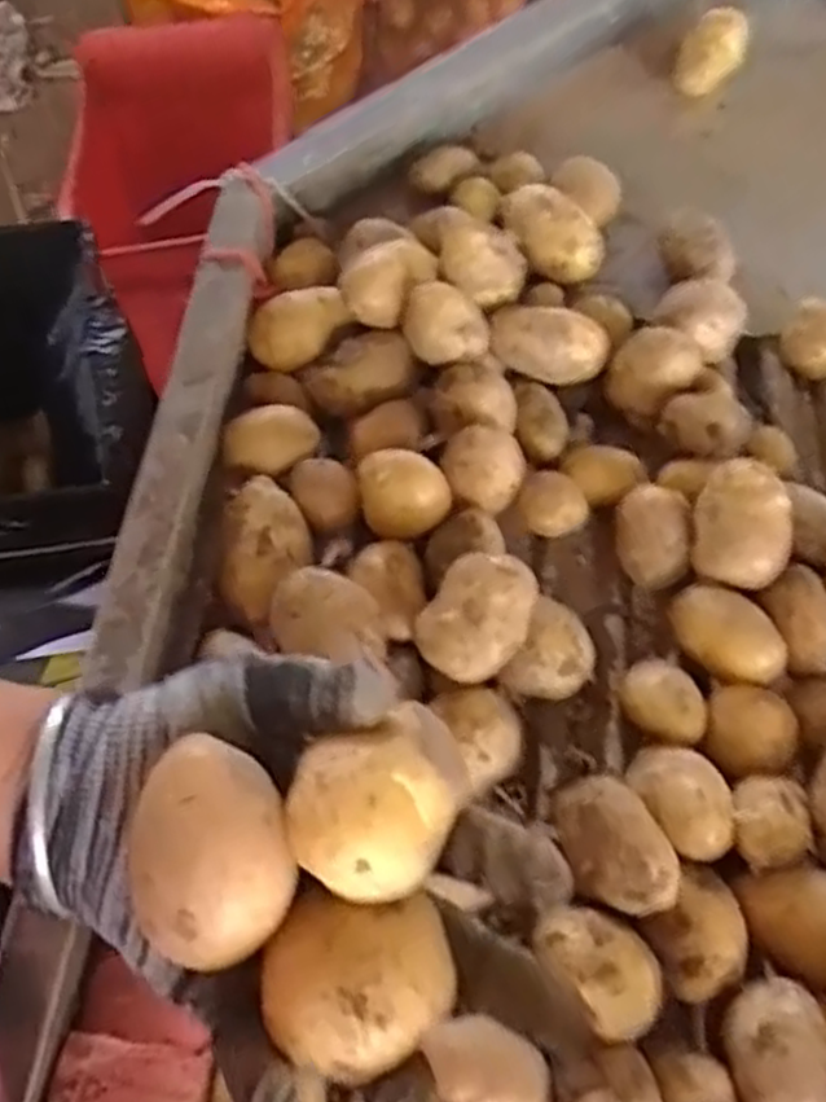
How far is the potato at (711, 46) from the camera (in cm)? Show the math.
Edge pixels: (745, 14), (676, 90)
Real span: about 7.3 cm
Span in the image = sqrt((745 - 676)^2 + (90 - 14)^2) = 103 px
Focal length: about 950 px
Distance = focal length * real span / span in the image = 950 * 7.3 / 103 = 67.3 cm
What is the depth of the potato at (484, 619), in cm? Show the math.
Edge pixels: (516, 557), (444, 676)
Real span: about 6.1 cm
Span in the image = sqrt((516 - 444)^2 + (676 - 557)^2) = 139 px
Distance = focal length * real span / span in the image = 950 * 6.1 / 139 = 41.7 cm
